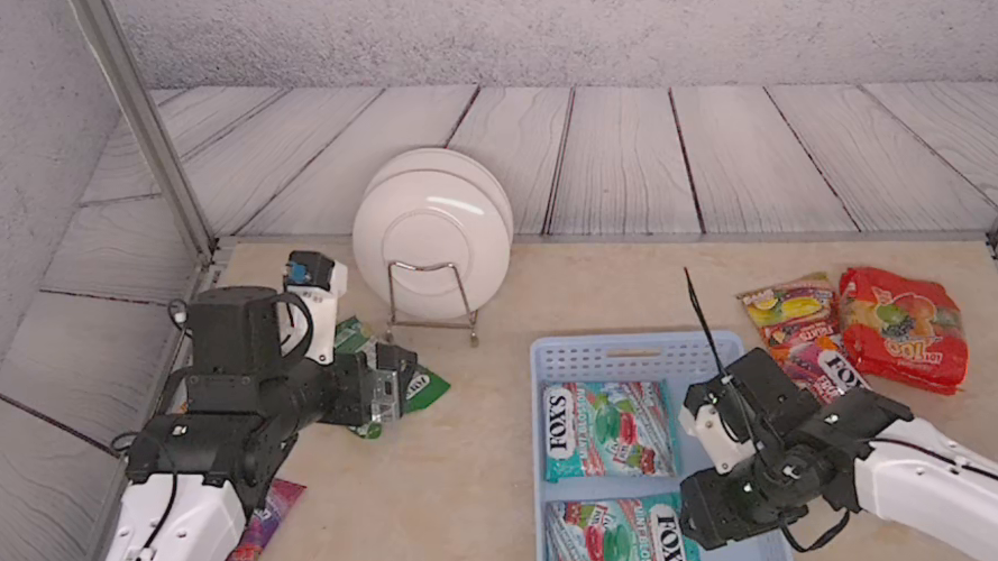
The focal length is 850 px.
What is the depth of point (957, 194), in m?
1.22
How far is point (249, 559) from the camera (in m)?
0.91
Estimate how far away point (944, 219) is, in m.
1.26
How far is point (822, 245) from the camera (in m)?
1.23
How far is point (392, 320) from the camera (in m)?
1.11
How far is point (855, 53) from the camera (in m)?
1.04
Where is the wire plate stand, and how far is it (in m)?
(472, 322), 1.108 m
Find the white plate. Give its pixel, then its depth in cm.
(435, 224), 103.4 cm
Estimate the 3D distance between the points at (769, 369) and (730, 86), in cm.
50.5
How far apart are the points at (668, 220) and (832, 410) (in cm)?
65.0
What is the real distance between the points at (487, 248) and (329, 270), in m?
0.35
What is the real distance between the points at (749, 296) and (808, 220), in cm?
19.4
